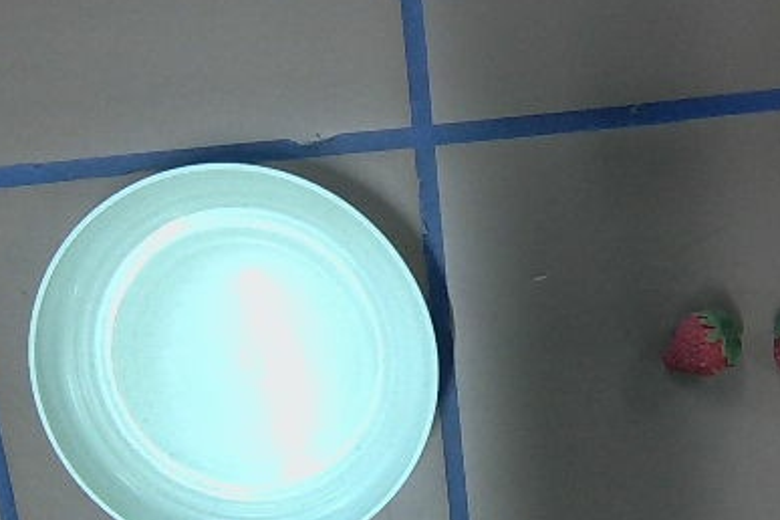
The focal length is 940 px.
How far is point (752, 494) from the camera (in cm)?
48.0
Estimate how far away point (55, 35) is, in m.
0.436
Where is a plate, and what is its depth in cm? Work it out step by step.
Location: (234, 355)
Endpoints: (33, 319), (434, 401)
Size in the image = √((434 - 33)² + (401 - 319)²) = 409 px
Actual size ≈ 19.3 cm
Distance = focal length · actual size / size in the image = 940 · 19.3 / 409 = 44.4 cm
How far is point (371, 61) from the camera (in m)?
0.434
